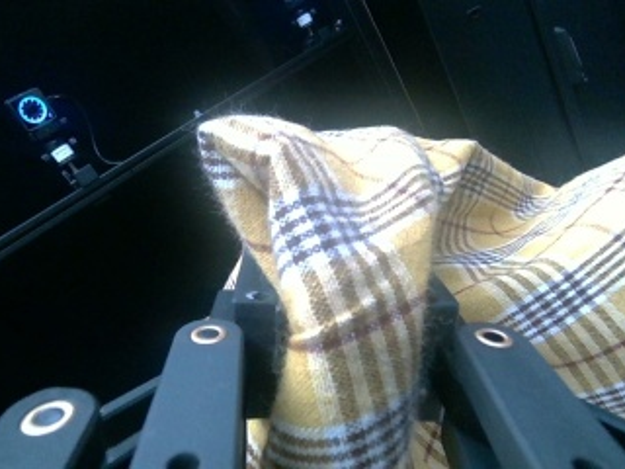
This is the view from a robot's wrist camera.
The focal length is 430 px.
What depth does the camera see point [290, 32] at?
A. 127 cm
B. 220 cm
A
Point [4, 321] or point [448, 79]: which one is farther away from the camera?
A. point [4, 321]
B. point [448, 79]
B
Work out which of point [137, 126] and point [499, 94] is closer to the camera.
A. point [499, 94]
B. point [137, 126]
B
